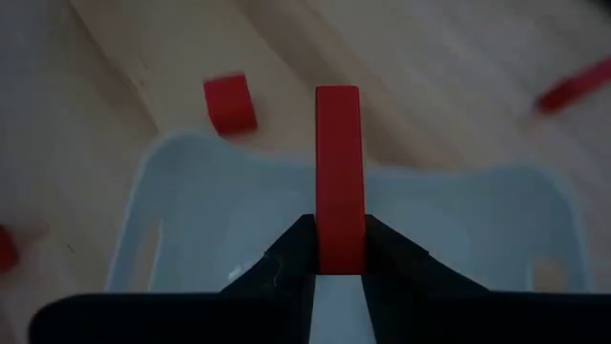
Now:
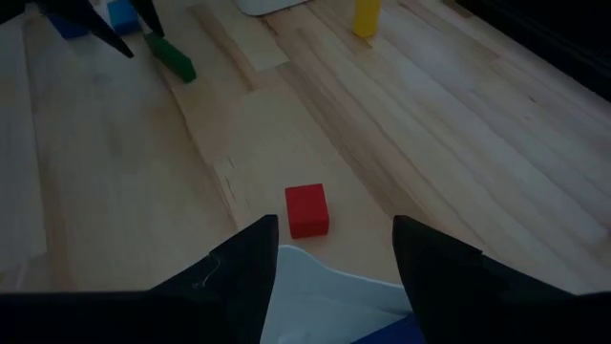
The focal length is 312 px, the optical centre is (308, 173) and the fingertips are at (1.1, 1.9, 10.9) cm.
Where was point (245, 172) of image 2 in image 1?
[161, 72]
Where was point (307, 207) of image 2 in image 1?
[227, 97]
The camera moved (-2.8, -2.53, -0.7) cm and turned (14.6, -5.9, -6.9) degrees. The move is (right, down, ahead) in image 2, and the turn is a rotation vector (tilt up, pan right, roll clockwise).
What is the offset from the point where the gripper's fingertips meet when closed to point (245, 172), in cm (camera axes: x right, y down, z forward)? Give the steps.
Same point in image 1: (161, 72)
Lens distortion: small
With the camera's turn undone = (161, 72) rotated by (-14.6, 5.9, 6.9) degrees = (212, 144)
Disparity in x = 212 - 245 = -33 px
Pixels from centre = 212 - 308 = -96 px
Depth = (focal length * move right - pixels from centre * move ahead) / disparity = (312 * (-2.8) - (-96) * (-0.7)) / (-33) = (-873.6 - 67.2) / (-33) = -940.8 / (-33) = 28.5 cm
Right of the camera = (x - centre x) * depth / focal length = (245 - 308) * 28.5 / 312 = -5.8 cm
Down from the camera = (y - centre y) * depth / focal length = (172 - 173) * 28.5 / 312 = -0.1 cm
From the fingertips = (right, down, depth) - fingertips = (-5.8, -0.1, 28.5) - (1.1, 1.9, 10.9) = (-6.9, -2.0, 17.6) cm
Between the fingers? no
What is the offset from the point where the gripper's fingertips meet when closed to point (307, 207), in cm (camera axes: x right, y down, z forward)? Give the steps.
Same point in image 1: (227, 97)
Lens distortion: small
With the camera's turn undone = (227, 97) rotated by (-14.6, 5.9, 6.9) degrees = (267, 172)
Disparity in x = 267 - 307 = -40 px
Pixels from centre = 267 - 308 = -41 px
Depth = (focal length * move right - pixels from centre * move ahead) / disparity = (312 * (-2.8) - (-41) * (-0.7)) / (-40) = (-873.6 - 28.7) / (-40) = -902.3 / (-40) = 22.6 cm
Right of the camera = (x - centre x) * depth / focal length = (307 - 308) * 22.6 / 312 = -0.1 cm
Down from the camera = (y - centre y) * depth / focal length = (207 - 173) * 22.6 / 312 = 2.5 cm
From the fingertips = (right, down, depth) - fingertips = (-0.1, 2.5, 22.6) - (1.1, 1.9, 10.9) = (-1.2, 0.6, 11.7) cm
Between the fingers? no
